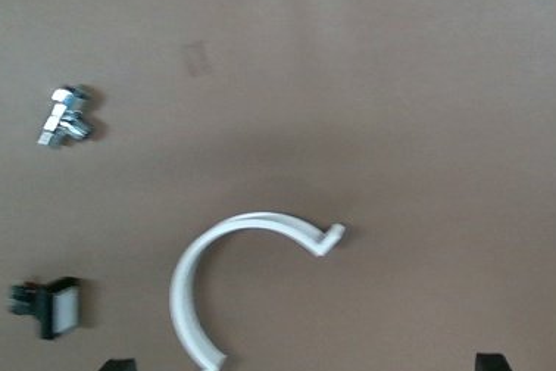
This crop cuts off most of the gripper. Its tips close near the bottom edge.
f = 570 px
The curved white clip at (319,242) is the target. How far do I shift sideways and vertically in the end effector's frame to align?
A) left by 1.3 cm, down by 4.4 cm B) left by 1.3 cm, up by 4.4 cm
A

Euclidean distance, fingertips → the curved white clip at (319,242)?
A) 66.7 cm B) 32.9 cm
B

